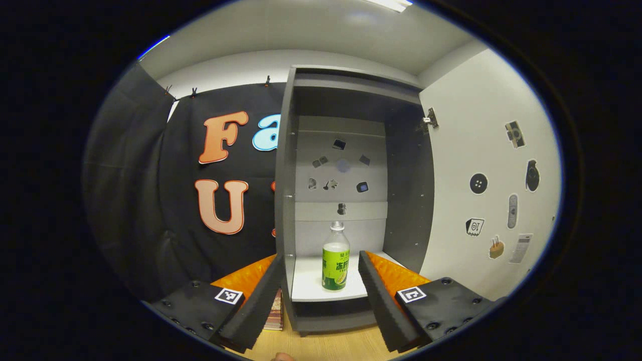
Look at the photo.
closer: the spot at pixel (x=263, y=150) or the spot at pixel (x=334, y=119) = The spot at pixel (x=334, y=119).
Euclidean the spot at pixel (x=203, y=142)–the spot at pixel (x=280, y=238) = 84 centimetres.
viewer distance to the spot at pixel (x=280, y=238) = 27 centimetres.
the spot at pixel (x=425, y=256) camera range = 32 centimetres.
